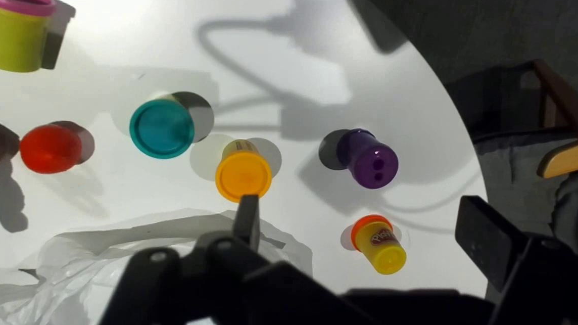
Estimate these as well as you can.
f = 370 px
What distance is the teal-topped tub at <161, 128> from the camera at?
30.7 cm
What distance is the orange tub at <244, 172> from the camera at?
33.6 cm
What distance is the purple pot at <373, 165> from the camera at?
35.5 cm
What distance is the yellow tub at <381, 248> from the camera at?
39.9 cm
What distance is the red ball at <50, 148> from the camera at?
30.5 cm
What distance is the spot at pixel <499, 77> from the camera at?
125.8 cm
